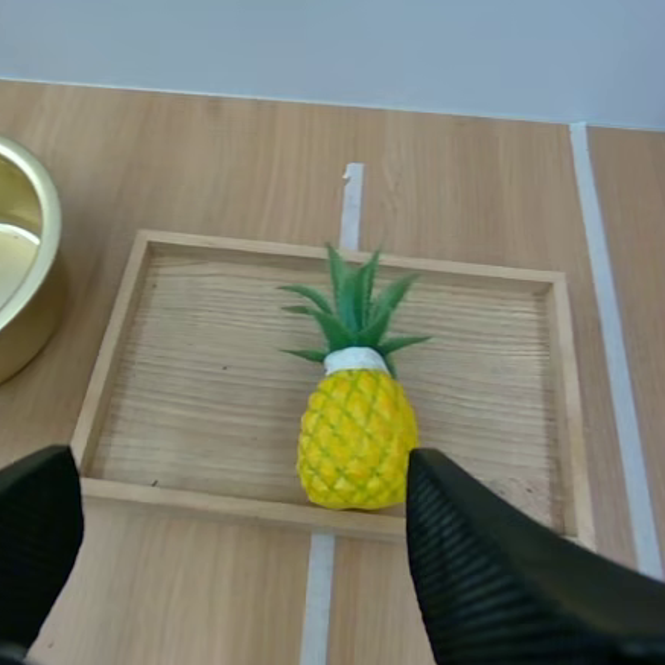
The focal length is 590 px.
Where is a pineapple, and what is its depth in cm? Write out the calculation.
Position in the image: (358, 428)
Edge pixels: (350, 268), (370, 509)
Apparent size = √((370 − 350)² + (509 − 268)²) = 242 px
True size ≈ 11.4 cm
Depth = focal length × true size / apparent size = 590 × 11.4 / 242 = 27.8 cm
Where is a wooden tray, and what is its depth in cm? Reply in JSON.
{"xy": [195, 399], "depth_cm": 32.6}
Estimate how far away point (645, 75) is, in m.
0.396
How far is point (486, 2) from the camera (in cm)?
36.4
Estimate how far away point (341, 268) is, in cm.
30.4
